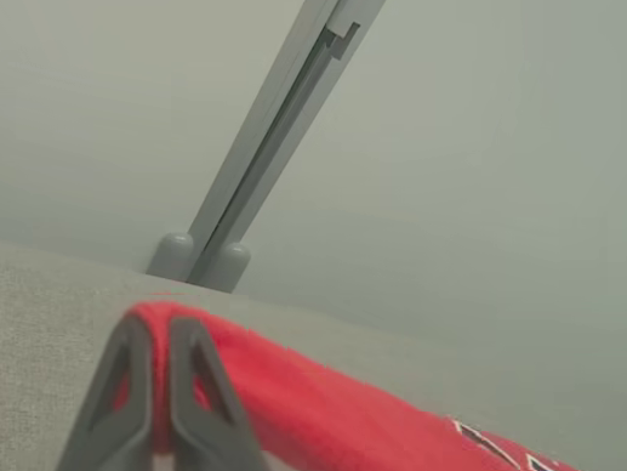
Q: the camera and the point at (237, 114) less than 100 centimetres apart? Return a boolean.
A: True
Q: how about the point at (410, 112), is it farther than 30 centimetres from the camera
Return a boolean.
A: True
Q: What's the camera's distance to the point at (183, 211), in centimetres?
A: 64.1 centimetres
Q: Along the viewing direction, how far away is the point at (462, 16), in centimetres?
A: 62.5 centimetres
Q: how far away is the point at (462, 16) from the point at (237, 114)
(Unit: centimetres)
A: 23.0 centimetres
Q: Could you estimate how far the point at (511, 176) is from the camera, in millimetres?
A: 761 millimetres
